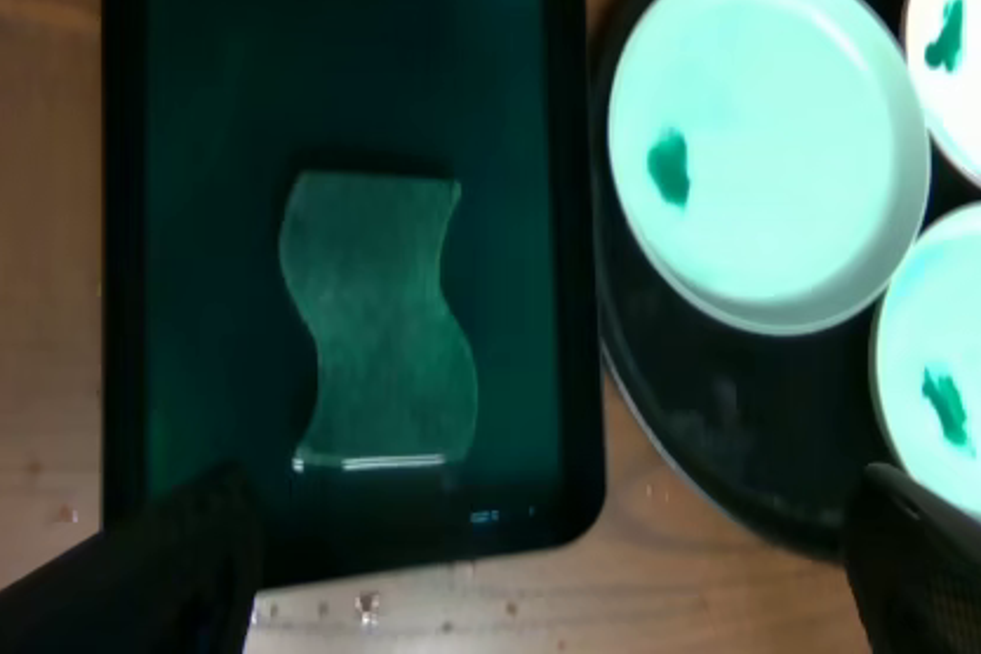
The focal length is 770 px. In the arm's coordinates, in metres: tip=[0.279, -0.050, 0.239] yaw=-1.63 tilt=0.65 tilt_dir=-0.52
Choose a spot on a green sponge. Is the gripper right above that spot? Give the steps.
Green sponge: at (368, 219)
Going straight down, the gripper lands at: (371, 377)
Offset right in the image ~ -0.004 m
Offset up in the image ~ 0.062 m
Image right, in the arm's axes = (cos(yaw), sin(yaw)) = (cos(-1.63), sin(-1.63)) = (-0.059, -0.998)
Image up, in the arm's axes = (-sin(yaw), cos(yaw)) = (0.998, -0.059)
Move = offset right * image right + offset up * image up = -0.004 * (-0.059, -0.998) + 0.062 * (0.998, -0.059) = (0.062, 0.000) m
Goal = tip + move = (0.279, -0.050) + (0.062, 0.000) = (0.341, -0.050) m
Distance to move = sqrt(0.062**2 + 0.000**2) = 0.062 m
Lined up (within 0.02 m)? 0.062 >= 0.02, so no
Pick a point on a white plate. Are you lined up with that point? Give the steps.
White plate: at (761, 90)
Going straight down, the gripper lands at: (371, 377)
Offset right in the image ~ 0.191 m
Offset up in the image ~ 0.142 m
Image right, in the arm's axes = (cos(yaw), sin(yaw)) = (cos(-1.63), sin(-1.63)) = (-0.059, -0.998)
Image up, in the arm's axes = (-sin(yaw), cos(yaw)) = (0.998, -0.059)
Move = offset right * image right + offset up * image up = 0.191 * (-0.059, -0.998) + 0.142 * (0.998, -0.059) = (0.130, -0.199) m
Goal = tip + move = (0.279, -0.050) + (0.130, -0.199) = (0.409, -0.249) m
Distance to move = sqrt(0.130**2 + (-0.199)**2) = 0.238 m
Lined up (within 0.02 m)? 0.238 >= 0.02, so no
